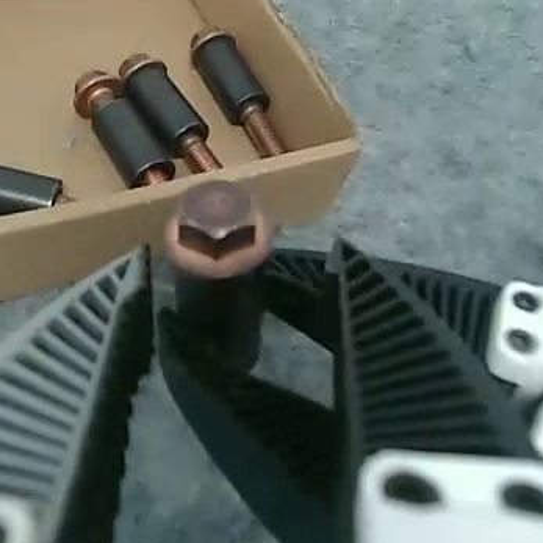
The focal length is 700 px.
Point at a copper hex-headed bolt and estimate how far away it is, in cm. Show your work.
Location: (226, 72)
Edges: (219, 104), (258, 81)
Apparent span = sqrt((258 - 219)^2 + (104 - 81)^2) = 45 px
Physical span: about 1.8 cm
Distance = focal length * physical span / apparent span = 700 * 1.8 / 45 = 28.0 cm
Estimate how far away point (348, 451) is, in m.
0.08
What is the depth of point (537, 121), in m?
0.33
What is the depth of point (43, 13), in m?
0.31
